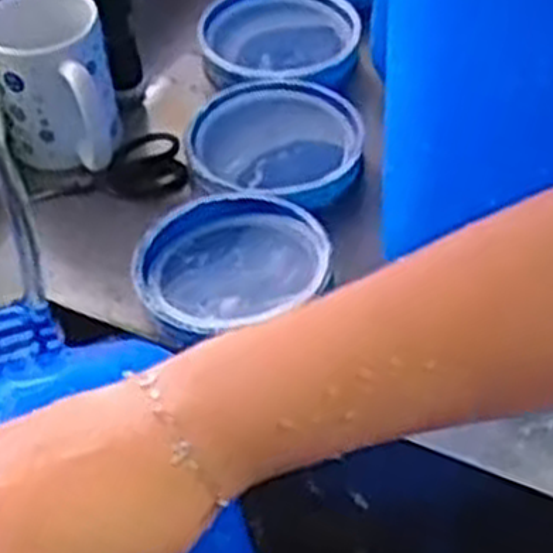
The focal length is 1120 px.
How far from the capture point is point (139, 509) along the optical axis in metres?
0.358

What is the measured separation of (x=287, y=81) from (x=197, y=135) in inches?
3.56

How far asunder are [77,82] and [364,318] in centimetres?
43.1

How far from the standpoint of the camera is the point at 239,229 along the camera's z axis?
2.377ft

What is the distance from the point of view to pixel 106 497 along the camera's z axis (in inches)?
14.02

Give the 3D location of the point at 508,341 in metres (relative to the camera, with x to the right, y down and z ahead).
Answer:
(0.073, 0.021, 0.354)

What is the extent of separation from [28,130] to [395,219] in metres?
0.274

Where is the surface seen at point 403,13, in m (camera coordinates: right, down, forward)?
(0.061, -0.126, 0.554)

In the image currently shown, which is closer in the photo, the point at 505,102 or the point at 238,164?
the point at 505,102

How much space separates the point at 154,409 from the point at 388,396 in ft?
0.253

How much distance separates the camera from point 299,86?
0.813m

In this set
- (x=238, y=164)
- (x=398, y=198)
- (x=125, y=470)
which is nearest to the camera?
(x=125, y=470)

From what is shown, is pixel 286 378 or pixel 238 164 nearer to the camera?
pixel 286 378

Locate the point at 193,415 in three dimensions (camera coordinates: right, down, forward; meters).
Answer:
(-0.027, 0.045, 0.362)

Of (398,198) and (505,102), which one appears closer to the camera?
(505,102)

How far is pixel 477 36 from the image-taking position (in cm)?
53.8

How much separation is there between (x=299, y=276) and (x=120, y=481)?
1.098ft

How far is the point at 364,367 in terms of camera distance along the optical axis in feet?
1.171

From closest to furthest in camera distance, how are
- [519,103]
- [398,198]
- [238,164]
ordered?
[519,103]
[398,198]
[238,164]

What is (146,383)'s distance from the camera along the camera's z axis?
1.247 ft

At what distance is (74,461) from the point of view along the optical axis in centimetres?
35.7

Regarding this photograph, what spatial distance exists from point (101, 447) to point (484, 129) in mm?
300

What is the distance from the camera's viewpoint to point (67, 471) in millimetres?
356
